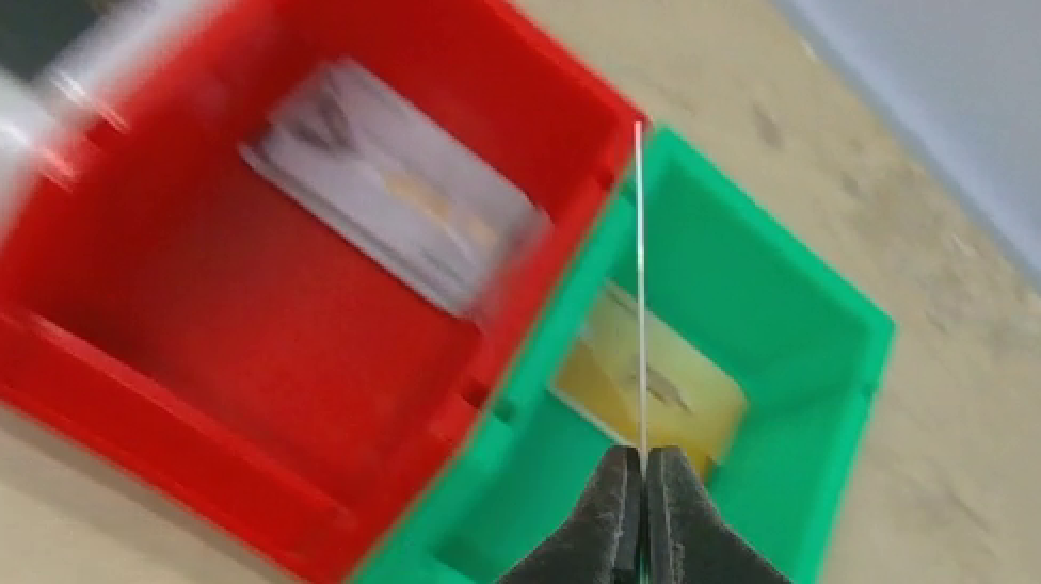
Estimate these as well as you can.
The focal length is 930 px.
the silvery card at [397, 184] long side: 9.3 cm
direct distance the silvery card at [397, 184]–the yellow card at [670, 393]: 13.2 cm
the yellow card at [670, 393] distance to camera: 37.5 cm
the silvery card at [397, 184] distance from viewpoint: 33.5 cm
